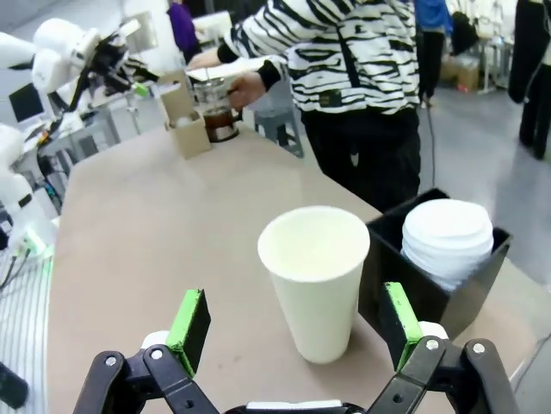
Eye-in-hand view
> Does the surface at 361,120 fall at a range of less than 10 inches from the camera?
no
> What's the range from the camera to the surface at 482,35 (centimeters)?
323.4 centimeters
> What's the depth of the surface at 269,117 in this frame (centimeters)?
238.1 centimeters
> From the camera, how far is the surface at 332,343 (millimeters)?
286 millimeters
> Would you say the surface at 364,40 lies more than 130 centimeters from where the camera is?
no
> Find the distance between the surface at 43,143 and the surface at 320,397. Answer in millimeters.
2575 millimeters
